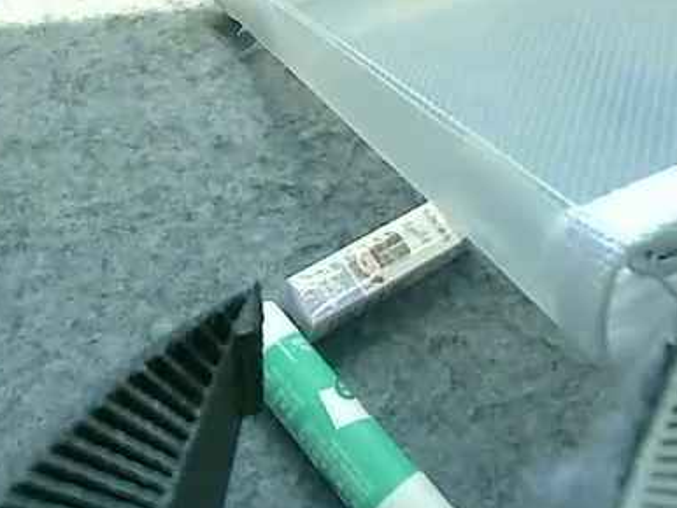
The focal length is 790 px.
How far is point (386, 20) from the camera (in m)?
0.269
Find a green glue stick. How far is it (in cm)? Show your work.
Location: (355, 444)
Endpoints: (319, 472), (379, 422)
Apparent size = sqrt((379 - 319)^2 + (472 - 422)^2) = 78 px
Real size: about 1.9 cm
Depth = focal length * real size / apparent size = 790 * 1.9 / 78 = 19.2 cm
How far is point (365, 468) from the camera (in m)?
0.192
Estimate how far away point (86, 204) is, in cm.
25.6
